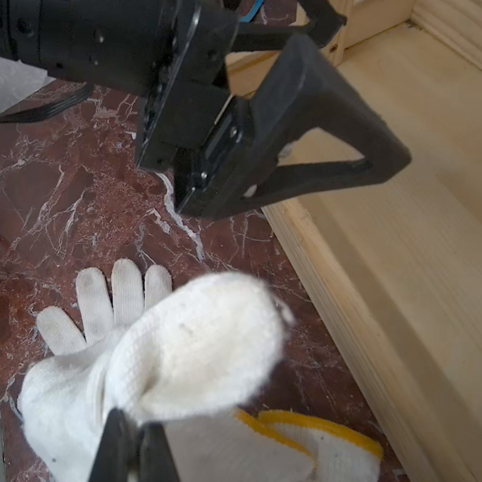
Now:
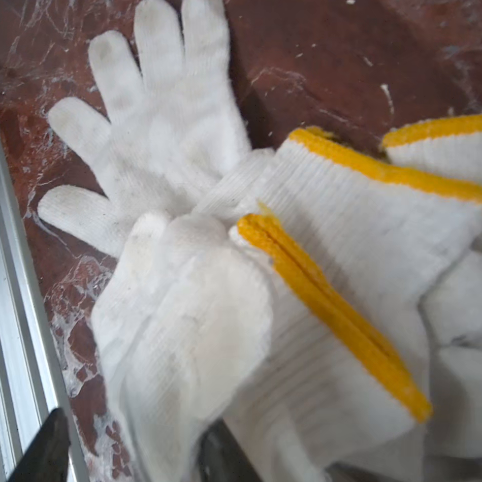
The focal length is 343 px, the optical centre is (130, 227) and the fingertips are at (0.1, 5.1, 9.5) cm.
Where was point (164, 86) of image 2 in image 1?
[127, 324]
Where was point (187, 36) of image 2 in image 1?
[147, 296]
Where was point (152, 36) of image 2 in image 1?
[123, 284]
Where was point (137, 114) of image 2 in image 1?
[105, 339]
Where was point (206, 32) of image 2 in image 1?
[159, 298]
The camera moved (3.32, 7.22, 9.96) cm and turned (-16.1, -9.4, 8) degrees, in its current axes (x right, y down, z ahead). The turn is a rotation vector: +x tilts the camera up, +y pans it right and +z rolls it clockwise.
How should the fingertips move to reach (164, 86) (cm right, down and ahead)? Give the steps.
In image 1: (127, 324)
Lens distortion: small, but non-square pixels can throw off triangulation
Depth by eye ≈ 20.5 cm
Right of the camera ≈ 2.1 cm
Down from the camera ≈ -7.8 cm
From the fingertips = (right, down, depth) - fingertips = (2.1, -7.8, 20.5) - (0.1, 5.1, 9.5) = (2.0, -12.9, 11.0) cm
If I closed now, would that point be between the fingertips? no
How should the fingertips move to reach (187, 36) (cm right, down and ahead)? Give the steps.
In image 1: (147, 296)
Lens distortion: small, but non-square pixels can throw off triangulation
Depth by eye ≈ 20.7 cm
Right of the camera ≈ 3.5 cm
Down from the camera ≈ -10.7 cm
From the fingertips = (right, down, depth) - fingertips = (3.5, -10.7, 20.7) - (0.1, 5.1, 9.5) = (3.4, -15.8, 11.2) cm
If I closed now, would that point be between the fingertips? no
